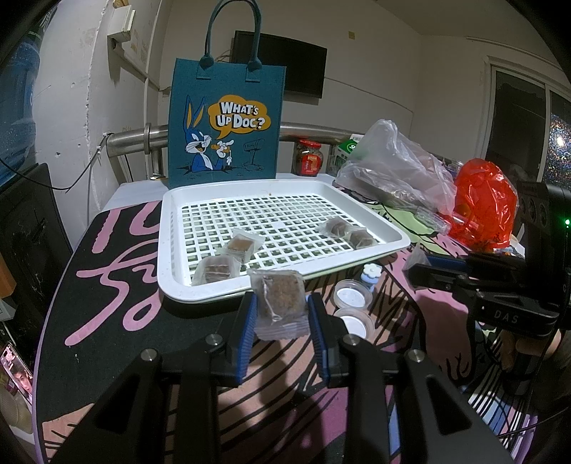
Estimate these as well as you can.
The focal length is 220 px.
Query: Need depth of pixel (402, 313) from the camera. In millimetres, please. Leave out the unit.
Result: 205
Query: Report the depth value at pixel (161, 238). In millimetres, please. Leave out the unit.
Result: 211
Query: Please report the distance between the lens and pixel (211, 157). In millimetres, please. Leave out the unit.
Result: 447
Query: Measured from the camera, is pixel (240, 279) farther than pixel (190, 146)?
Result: no
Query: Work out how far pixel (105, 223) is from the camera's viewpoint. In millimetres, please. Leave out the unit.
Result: 280
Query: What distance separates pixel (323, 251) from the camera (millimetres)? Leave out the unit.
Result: 268
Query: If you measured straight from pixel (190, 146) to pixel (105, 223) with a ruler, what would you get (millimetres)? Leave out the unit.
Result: 241
